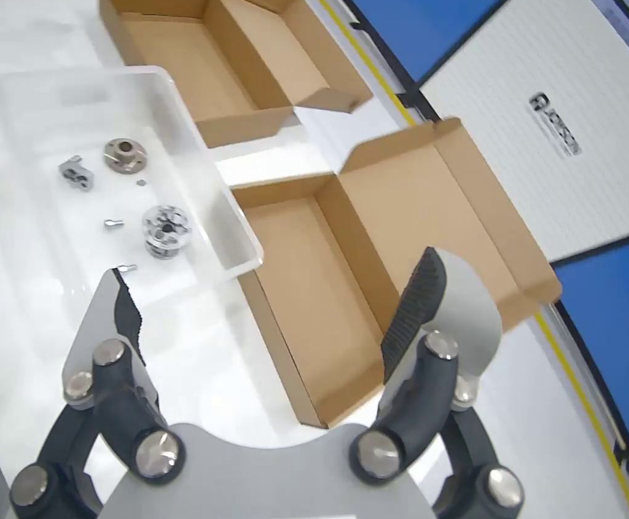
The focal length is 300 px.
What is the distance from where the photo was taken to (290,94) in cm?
49.8

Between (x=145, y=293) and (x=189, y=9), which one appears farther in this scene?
(x=189, y=9)

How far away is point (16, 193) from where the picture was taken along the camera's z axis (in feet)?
0.960

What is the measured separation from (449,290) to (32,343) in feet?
1.243

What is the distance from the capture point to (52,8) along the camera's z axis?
14.49 inches

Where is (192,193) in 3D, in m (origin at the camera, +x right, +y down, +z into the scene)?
(-0.170, -0.087, 0.388)

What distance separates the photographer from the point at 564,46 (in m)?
1.401

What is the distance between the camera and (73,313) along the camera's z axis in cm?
29.5

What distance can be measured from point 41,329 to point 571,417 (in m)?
2.266

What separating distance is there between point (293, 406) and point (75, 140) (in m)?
0.450

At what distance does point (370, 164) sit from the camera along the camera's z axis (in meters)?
0.510

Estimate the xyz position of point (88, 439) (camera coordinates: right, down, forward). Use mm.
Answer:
(-60, 49, 74)

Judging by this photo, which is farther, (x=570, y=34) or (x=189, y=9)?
(x=570, y=34)

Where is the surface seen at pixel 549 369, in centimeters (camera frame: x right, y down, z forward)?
(125.0, 59.3, 168.9)

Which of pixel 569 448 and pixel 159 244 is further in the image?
pixel 569 448

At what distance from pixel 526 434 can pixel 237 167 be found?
1.731 metres

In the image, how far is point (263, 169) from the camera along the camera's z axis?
48.9 centimetres

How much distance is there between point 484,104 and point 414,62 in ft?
1.752

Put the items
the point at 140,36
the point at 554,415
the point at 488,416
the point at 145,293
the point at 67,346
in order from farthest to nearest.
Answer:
the point at 554,415 → the point at 488,416 → the point at 140,36 → the point at 145,293 → the point at 67,346

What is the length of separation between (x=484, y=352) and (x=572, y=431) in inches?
85.61

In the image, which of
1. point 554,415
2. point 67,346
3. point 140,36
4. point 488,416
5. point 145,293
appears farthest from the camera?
point 554,415

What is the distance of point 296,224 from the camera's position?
1.592 ft

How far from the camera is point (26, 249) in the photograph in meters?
0.285
